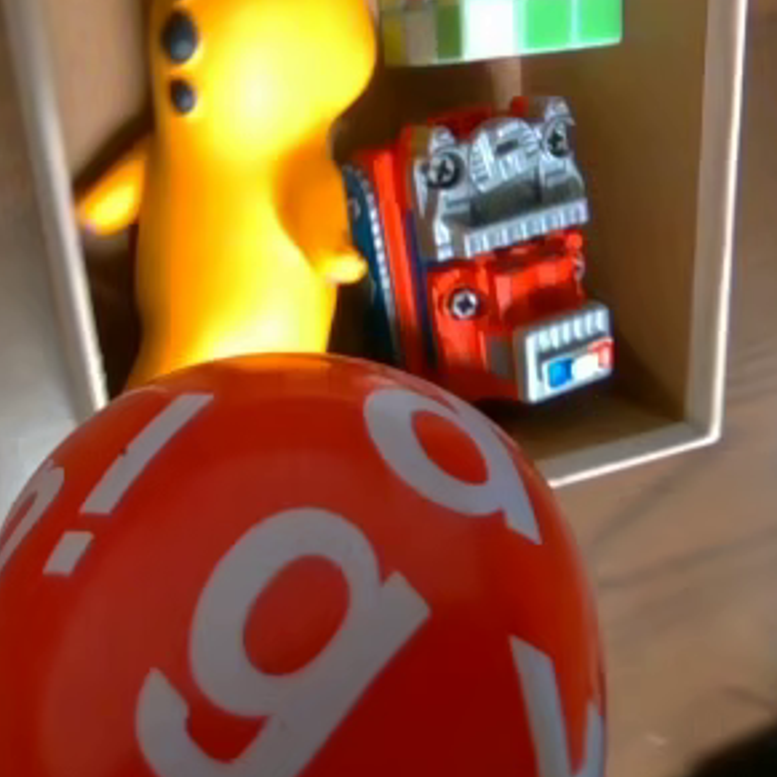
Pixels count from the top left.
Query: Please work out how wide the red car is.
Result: 0.068 m
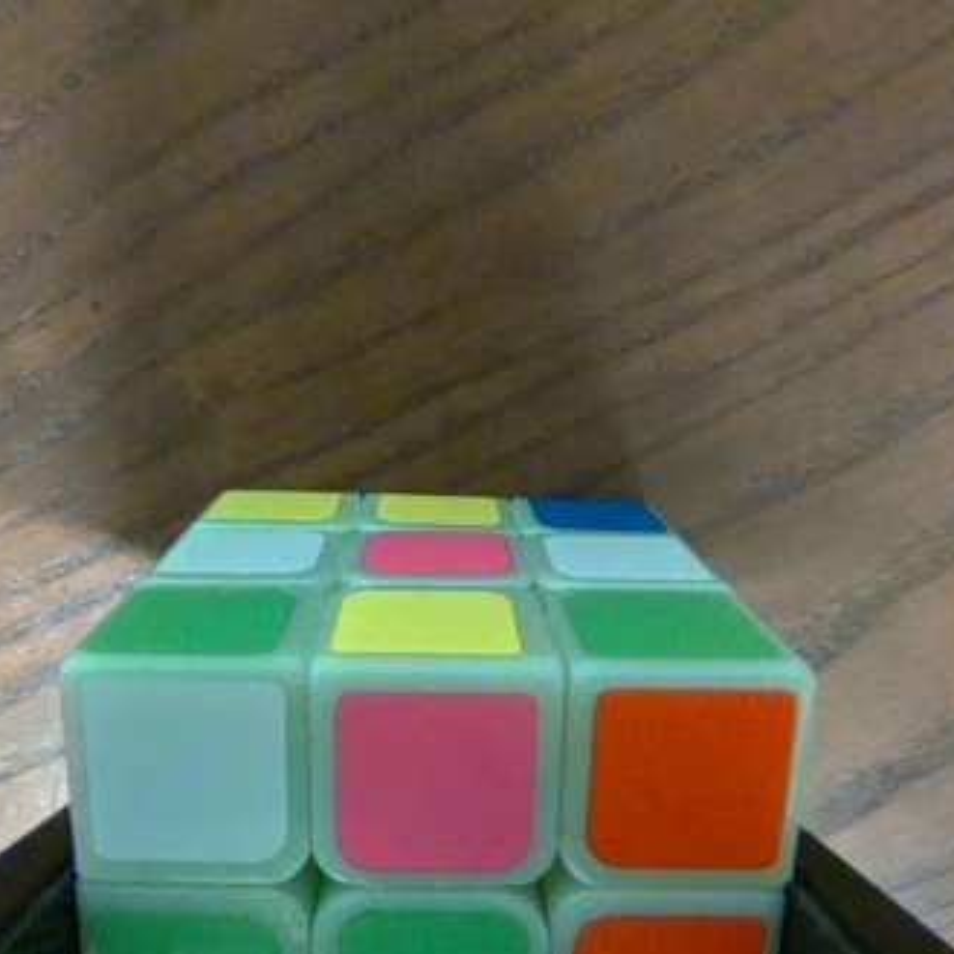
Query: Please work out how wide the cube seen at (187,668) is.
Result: 0.018 m
